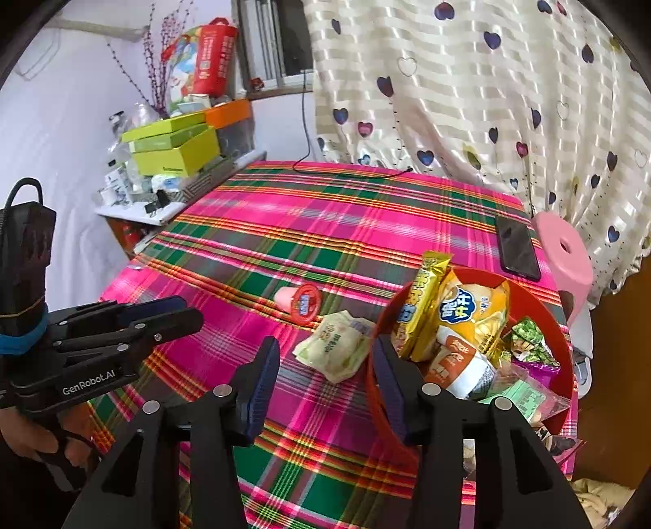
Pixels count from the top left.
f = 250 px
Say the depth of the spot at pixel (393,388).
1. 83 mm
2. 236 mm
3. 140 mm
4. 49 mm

1

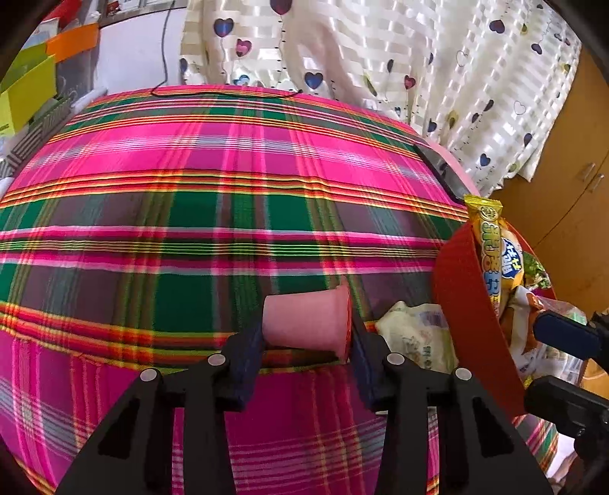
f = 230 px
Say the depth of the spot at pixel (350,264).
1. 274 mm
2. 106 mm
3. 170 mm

3

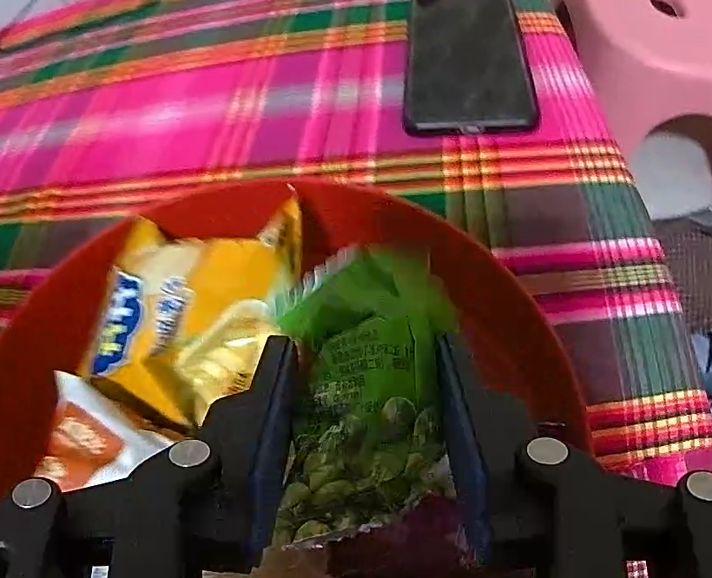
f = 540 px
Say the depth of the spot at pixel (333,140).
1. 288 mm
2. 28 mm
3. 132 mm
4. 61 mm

1

